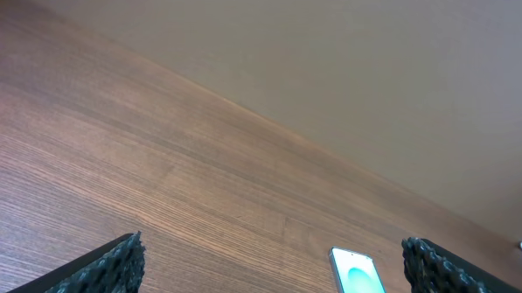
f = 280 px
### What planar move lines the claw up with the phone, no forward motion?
right 95 millimeters, then down 226 millimeters

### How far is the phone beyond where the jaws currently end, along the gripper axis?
around 177 millimeters

